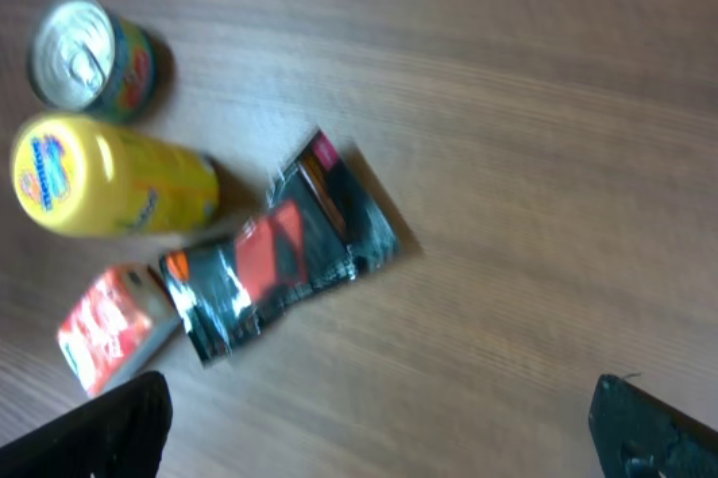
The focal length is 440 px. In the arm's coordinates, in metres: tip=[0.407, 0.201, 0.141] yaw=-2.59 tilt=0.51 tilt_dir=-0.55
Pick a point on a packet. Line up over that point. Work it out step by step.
Packet: pixel (320, 241)
Spot straight below the gripper: (449, 303)
Gap right in the image ≈ -0.073 m
Gap up in the image ≈ 0.034 m
Image right, in the arm's axes = (cos(yaw), sin(yaw)) = (cos(-2.59), sin(-2.59)) = (-0.852, -0.524)
Image up, in the arm's axes = (-sin(yaw), cos(yaw)) = (0.524, -0.852)
Move = gap right × image right + gap up × image up = -0.073 × (-0.852, -0.524) + 0.034 × (0.524, -0.852) = (0.080, 0.009) m
New position = tip + move = (0.407, 0.201) + (0.080, 0.009) = (0.487, 0.210) m
Distance to move = √(0.080² + 0.009²) = 0.081 m
Lined up before the move (within 0.02 m)? 0.081 ≥ 0.02, so no
